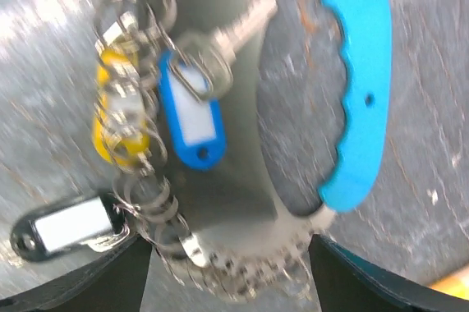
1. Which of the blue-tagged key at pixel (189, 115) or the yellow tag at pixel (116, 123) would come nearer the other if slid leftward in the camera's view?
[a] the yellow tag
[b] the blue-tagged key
[b] the blue-tagged key
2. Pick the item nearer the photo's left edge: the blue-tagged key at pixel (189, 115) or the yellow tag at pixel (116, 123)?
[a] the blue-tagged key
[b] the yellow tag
[b] the yellow tag
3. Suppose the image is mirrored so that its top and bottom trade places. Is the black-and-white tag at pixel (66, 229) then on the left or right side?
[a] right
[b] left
[b] left
